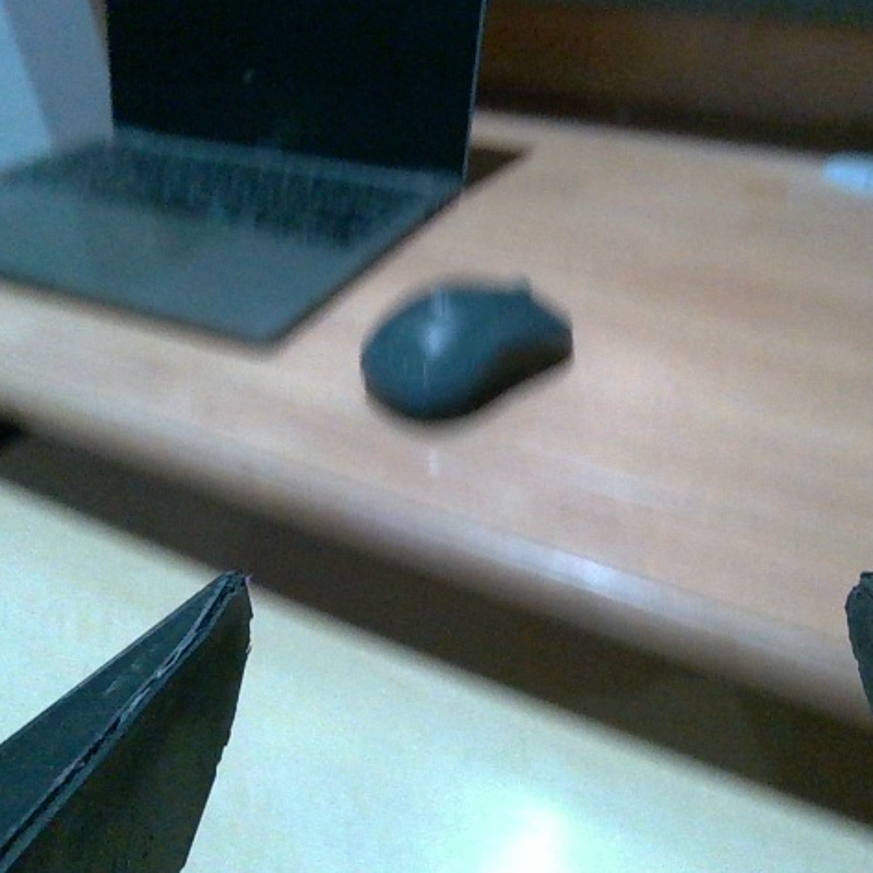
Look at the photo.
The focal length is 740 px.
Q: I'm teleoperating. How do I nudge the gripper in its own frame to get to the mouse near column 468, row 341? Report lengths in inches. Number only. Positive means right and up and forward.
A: -0.6, -1.7, 7.6
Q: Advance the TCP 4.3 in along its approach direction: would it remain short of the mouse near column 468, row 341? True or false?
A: True.
